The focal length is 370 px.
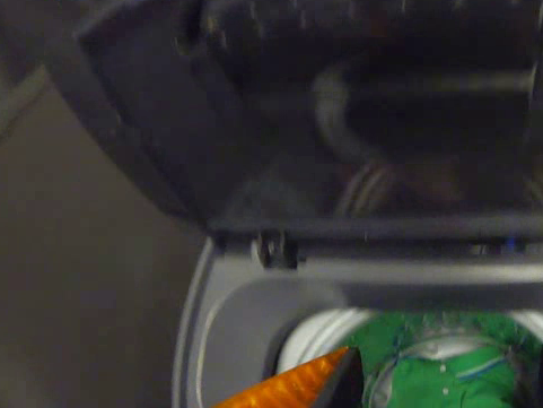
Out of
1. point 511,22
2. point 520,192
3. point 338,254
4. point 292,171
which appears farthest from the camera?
point 338,254

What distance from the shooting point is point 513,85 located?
13.4cm

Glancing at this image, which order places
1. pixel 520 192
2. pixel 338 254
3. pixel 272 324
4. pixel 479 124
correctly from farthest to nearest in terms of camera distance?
1. pixel 272 324
2. pixel 338 254
3. pixel 520 192
4. pixel 479 124

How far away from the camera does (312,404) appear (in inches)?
4.19

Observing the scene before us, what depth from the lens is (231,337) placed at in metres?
0.289

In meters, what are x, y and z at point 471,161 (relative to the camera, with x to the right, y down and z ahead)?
(0.107, -0.028, 0.178)

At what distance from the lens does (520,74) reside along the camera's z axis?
0.421 feet

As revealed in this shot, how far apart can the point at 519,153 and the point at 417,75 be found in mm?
76

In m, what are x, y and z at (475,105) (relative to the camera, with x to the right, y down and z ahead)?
(0.093, -0.056, 0.151)

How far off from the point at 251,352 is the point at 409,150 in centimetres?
23.0

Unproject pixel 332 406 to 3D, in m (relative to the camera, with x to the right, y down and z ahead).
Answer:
(0.013, 0.078, 0.109)

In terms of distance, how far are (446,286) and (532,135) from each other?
0.130m

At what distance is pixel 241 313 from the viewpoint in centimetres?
29.5

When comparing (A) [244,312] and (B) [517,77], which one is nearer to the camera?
(B) [517,77]

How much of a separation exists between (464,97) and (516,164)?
0.057m

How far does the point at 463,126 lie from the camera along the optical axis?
0.164 m

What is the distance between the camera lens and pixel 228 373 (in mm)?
275

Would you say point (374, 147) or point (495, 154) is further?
point (374, 147)

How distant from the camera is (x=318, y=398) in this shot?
0.360ft

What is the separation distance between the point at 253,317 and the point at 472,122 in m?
0.240

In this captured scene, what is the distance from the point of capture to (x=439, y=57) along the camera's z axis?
0.461 ft
